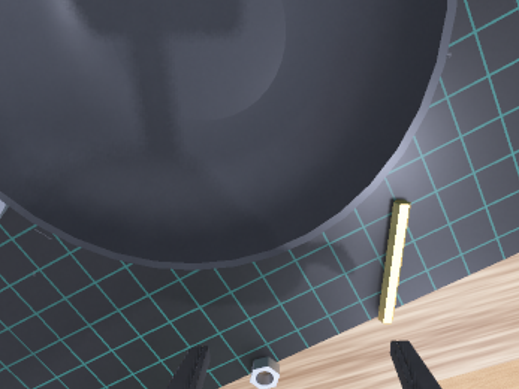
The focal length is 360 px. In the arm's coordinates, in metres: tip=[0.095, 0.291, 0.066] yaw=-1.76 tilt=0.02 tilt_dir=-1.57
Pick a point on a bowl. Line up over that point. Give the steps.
Bowl: pixel (168, 84)
Spot straight below the gripper: (295, 283)
Error right in the image ≈ -0.053 m
Error up in the image ≈ 0.106 m
Image right, in the arm's axes = (cos(yaw), sin(yaw)) = (cos(-1.76), sin(-1.76)) = (-0.188, -0.982)
Image up, in the arm's axes = (-sin(yaw), cos(yaw)) = (0.982, -0.188)
Move = error right × image right + error up × image up = -0.053 × (-0.188, -0.982) + 0.106 × (0.982, -0.188) = (0.114, 0.032) m
Target = tip + move = (0.095, 0.291) + (0.114, 0.032) = (0.209, 0.323) m
Length of the move = √(0.114² + 0.032²) = 0.118 m
Already lined up (within 0.02 m)? 0.118 ≥ 0.02, so no
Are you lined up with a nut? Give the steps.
Nut: pixel (265, 379)
Spot straight below the gripper: (295, 283)
Error right in the image ≈ -0.020 m
Error up in the image ≈ -0.064 m
Image right, in the arm's axes = (cos(yaw), sin(yaw)) = (cos(-1.76), sin(-1.76)) = (-0.188, -0.982)
Image up, in the arm's axes = (-sin(yaw), cos(yaw)) = (0.982, -0.188)
Move = error right × image right + error up × image up = -0.020 × (-0.188, -0.982) + (-0.064) × (0.982, -0.188) = (-0.059, 0.032) m
Target = tip + move = (0.095, 0.291) + (-0.059, 0.032) = (0.036, 0.323) m
Length of the move = √((-0.059)² + 0.032²) = 0.067 m
Lined up (within 0.02 m)? 0.067 ≥ 0.02, so no
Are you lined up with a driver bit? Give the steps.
Driver bit: pixel (394, 259)
Spot straight below the gripper: (295, 283)
Error right in the image ≈ 0.053 m
Error up in the image ≈ 0.016 m
Image right, in the arm's axes = (cos(yaw), sin(yaw)) = (cos(-1.76), sin(-1.76)) = (-0.188, -0.982)
Image up, in the arm's axes = (-sin(yaw), cos(yaw)) = (0.982, -0.188)
Move = error right × image right + error up × image up = 0.053 × (-0.188, -0.982) + 0.016 × (0.982, -0.188) = (0.006, -0.055) m
Target = tip + move = (0.095, 0.291) + (0.006, -0.055) = (0.101, 0.236) m
Length of the move = √(0.006² + (-0.055)²) = 0.055 m
Lined up (within 0.02 m)? 0.055 ≥ 0.02, so no
